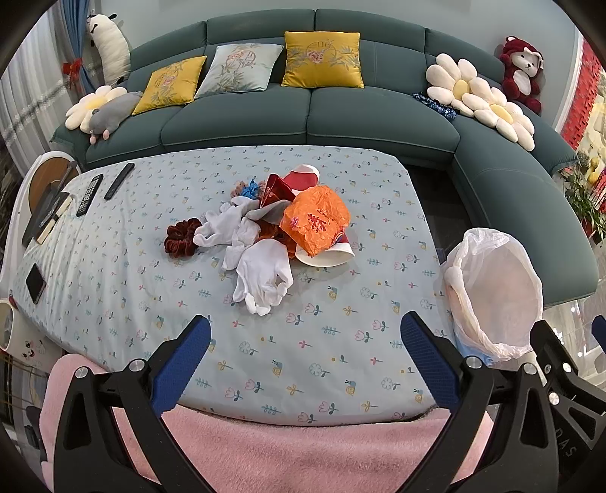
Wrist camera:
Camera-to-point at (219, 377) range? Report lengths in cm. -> 25.9 cm
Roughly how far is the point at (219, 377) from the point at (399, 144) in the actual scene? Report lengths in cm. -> 99.5 cm
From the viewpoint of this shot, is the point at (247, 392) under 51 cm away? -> yes
